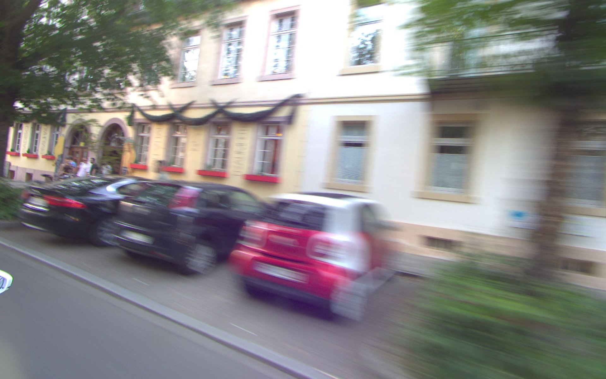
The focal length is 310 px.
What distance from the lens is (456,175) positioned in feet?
28.1

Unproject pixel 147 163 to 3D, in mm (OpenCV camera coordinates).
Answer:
(-7171, -1501, 14260)

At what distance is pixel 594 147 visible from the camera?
8.45 ft

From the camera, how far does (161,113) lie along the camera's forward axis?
14.0m

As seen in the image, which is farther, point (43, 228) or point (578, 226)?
point (43, 228)

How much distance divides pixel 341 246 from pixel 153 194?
3591 mm

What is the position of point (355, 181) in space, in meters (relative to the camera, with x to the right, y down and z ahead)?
(1.62, -0.51, 9.85)

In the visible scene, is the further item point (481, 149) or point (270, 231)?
point (481, 149)

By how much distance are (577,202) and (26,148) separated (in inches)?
1048

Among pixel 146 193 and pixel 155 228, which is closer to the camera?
pixel 155 228

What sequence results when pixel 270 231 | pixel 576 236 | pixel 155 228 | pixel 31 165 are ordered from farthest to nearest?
pixel 31 165 → pixel 155 228 → pixel 270 231 → pixel 576 236

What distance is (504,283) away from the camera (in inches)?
197

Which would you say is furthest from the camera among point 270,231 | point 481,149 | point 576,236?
point 481,149

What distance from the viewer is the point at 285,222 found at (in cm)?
419

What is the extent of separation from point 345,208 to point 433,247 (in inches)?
214

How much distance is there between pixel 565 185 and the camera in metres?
2.65

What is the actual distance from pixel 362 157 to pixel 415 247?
308cm

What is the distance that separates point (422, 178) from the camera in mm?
8719

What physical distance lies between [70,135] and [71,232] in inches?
619

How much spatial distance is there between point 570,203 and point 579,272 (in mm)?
586

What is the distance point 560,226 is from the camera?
2.64 m

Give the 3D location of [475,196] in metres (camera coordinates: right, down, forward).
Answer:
(4.47, -0.04, 8.11)

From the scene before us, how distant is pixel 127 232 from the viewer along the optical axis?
5.05m
